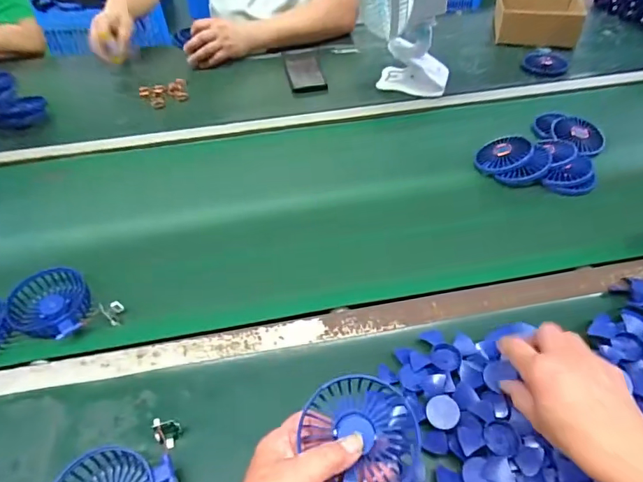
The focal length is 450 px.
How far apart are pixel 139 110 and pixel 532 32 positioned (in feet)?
2.848

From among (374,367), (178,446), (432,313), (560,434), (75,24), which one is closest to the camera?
(560,434)

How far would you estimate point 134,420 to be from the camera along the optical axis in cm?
45.7

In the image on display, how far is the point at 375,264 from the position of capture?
1.004 meters

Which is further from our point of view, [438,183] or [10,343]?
[438,183]

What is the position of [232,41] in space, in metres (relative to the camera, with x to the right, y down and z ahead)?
(-0.194, -0.437, 0.976)

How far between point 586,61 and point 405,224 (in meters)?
0.595

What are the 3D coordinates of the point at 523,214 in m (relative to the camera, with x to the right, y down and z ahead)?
(0.386, -0.051, 0.852)

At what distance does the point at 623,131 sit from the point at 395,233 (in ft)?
1.563

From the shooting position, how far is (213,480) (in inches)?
16.89

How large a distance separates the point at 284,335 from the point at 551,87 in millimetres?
746

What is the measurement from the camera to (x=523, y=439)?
0.413 meters

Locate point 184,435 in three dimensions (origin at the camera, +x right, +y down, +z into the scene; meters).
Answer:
(-0.137, 0.195, 0.446)

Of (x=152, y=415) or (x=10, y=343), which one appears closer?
(x=152, y=415)

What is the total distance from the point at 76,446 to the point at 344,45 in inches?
37.86

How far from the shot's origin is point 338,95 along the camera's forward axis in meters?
0.899

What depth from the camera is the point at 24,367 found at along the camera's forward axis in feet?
1.672

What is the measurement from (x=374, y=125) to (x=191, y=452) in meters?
0.718

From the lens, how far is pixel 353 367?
0.491 metres

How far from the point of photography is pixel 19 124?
80.8cm

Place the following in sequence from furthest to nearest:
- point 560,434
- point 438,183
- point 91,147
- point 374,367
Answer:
1. point 438,183
2. point 91,147
3. point 374,367
4. point 560,434

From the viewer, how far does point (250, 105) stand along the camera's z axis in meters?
0.920

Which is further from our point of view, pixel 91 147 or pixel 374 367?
pixel 91 147
